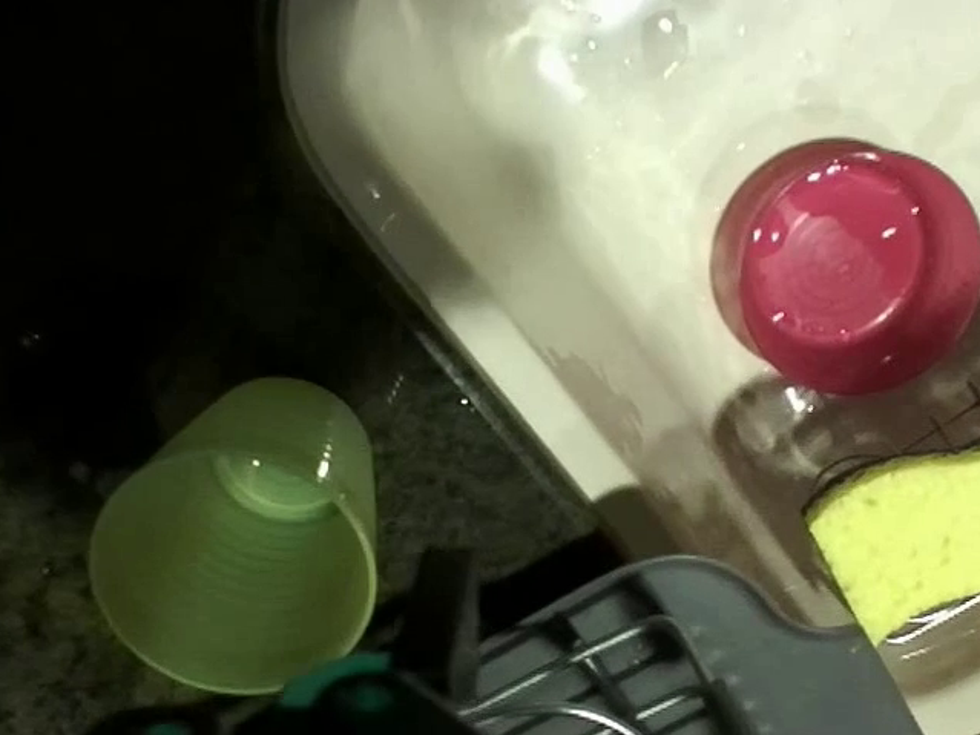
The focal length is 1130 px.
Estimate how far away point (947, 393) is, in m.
0.60
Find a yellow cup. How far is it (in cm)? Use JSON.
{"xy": [249, 557], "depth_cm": 31.2}
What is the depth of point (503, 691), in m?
0.38
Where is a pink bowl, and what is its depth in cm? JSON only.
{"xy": [847, 269], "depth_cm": 57.8}
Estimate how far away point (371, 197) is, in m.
0.36
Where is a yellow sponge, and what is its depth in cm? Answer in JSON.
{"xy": [959, 519], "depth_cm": 46.1}
